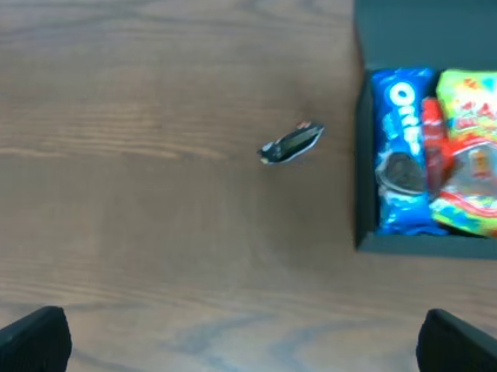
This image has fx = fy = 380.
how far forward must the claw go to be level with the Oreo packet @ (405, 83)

31.3 cm

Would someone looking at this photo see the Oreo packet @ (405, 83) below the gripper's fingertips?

no

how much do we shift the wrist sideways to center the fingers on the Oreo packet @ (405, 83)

16.3 cm right

